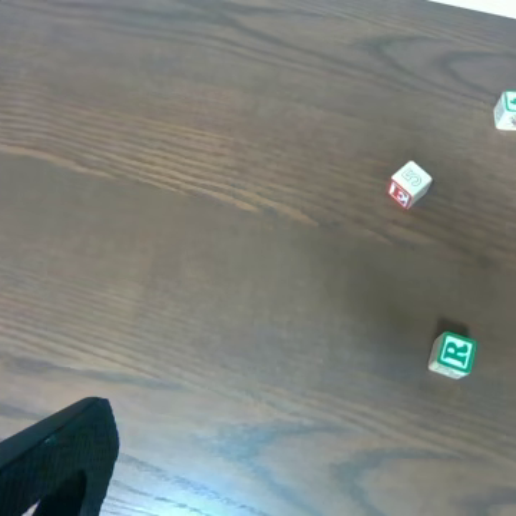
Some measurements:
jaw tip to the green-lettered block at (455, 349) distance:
32 cm
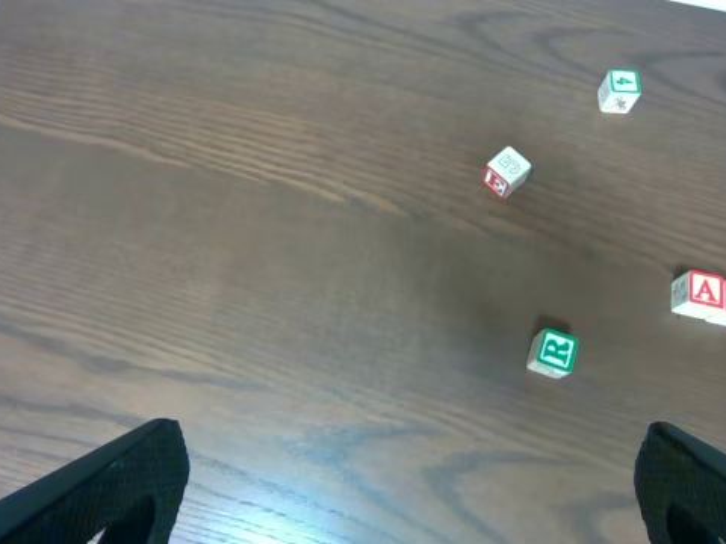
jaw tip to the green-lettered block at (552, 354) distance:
32 cm
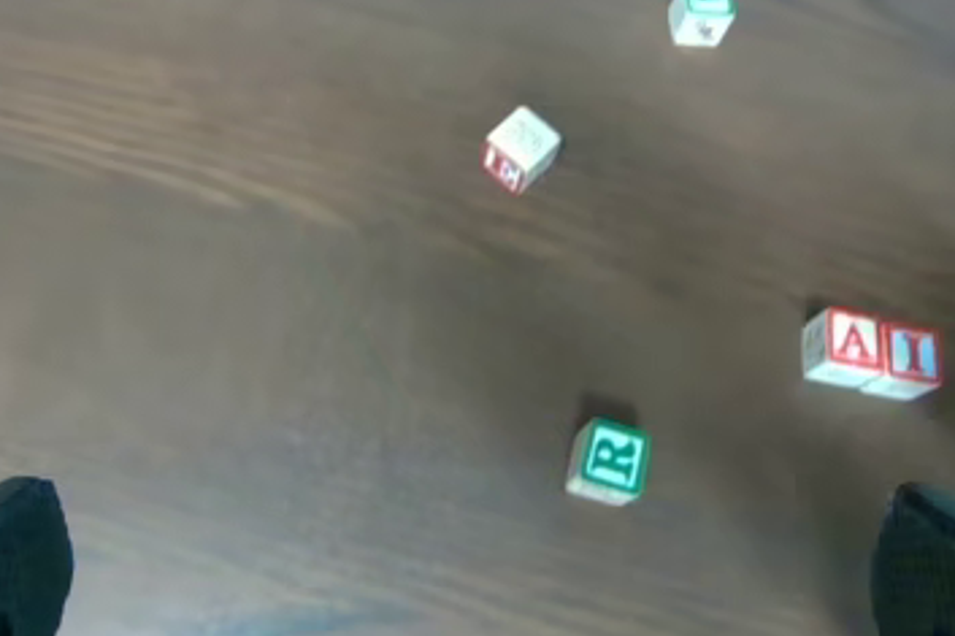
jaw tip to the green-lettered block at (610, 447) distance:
33 cm
